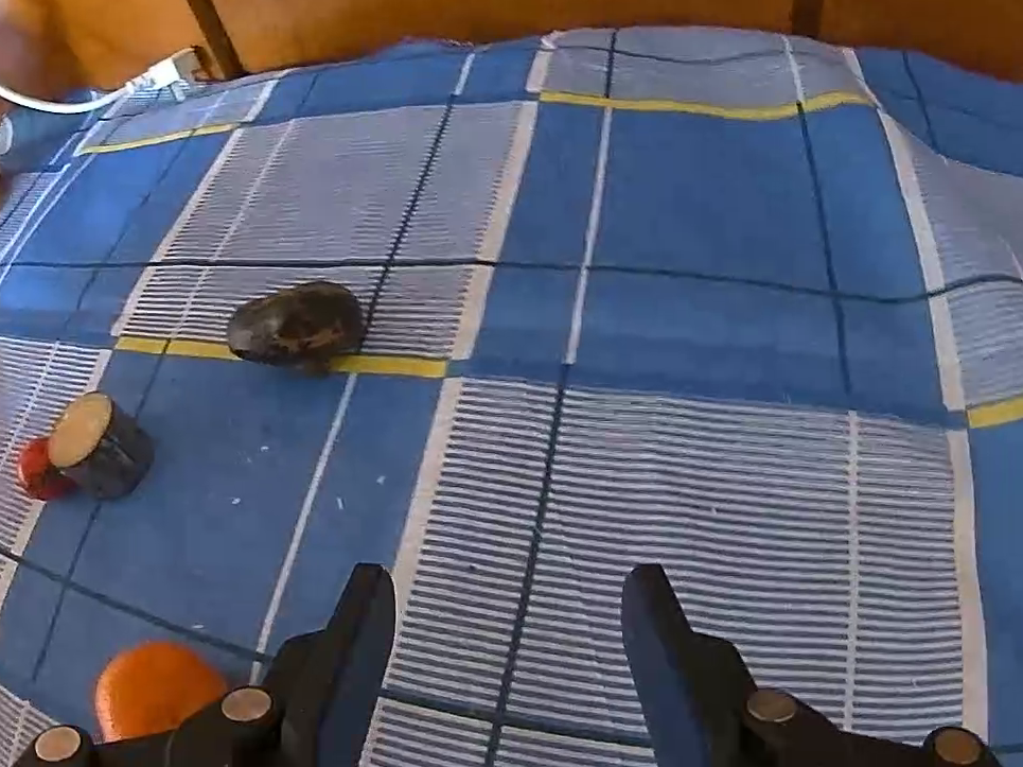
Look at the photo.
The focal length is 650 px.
Query: If I stand where the camera is, which way do I move my hand to go from the small red tomato @ (39, 469) to the dark oval fruit @ (299, 326), left or right?
Result: Right
Query: If the photo were mistakenly rotated 180 degrees and then flipped top-to-bottom, which side of centre would the dark oval fruit @ (299, 326) be on, left or right?
Result: Right
